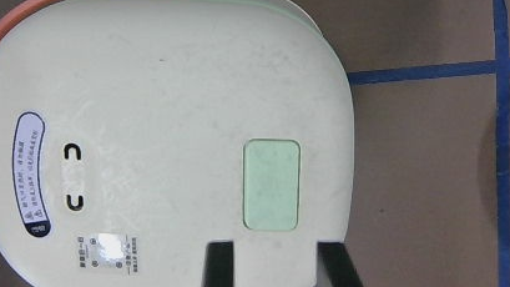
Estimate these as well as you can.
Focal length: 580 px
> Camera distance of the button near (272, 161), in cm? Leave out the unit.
26.2
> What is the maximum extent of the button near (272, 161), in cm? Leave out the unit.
4.4
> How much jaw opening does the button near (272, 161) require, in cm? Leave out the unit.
2.5
